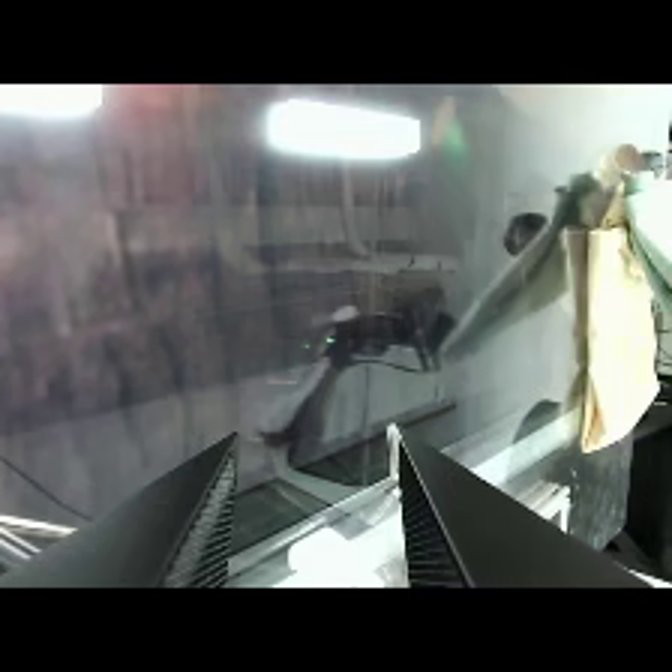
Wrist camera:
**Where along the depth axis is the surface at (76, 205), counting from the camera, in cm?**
around 34.7 cm

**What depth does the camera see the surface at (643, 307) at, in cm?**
around 98.3 cm

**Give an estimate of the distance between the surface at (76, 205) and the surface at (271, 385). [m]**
around 0.179 m

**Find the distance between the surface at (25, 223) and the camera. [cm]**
around 32.8 cm

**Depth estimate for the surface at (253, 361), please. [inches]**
around 18.0 in

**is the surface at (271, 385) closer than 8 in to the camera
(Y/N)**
N

